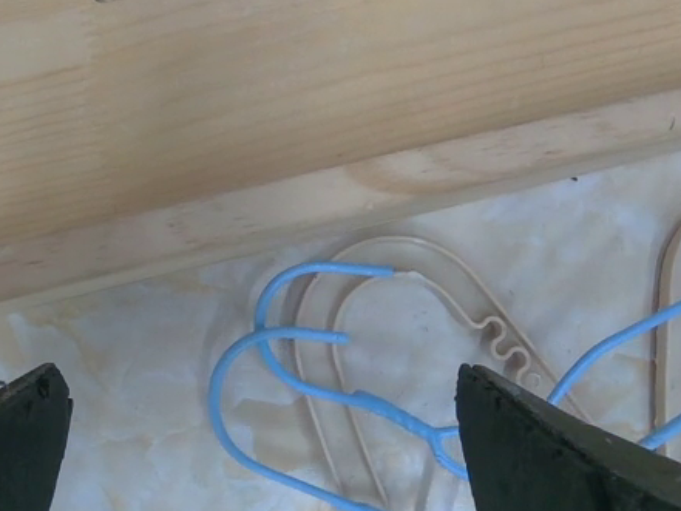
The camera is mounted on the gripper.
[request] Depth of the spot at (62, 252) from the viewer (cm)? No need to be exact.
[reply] Approximately 18 centimeters.
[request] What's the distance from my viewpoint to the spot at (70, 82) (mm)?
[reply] Approximately 234 millimeters.
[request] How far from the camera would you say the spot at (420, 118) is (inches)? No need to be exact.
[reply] Approximately 10 inches.
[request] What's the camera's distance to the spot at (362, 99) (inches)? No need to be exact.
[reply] Approximately 10 inches.
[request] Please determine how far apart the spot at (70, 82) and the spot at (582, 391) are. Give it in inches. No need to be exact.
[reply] Approximately 9 inches.
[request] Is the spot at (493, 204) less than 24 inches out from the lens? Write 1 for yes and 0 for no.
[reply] 1
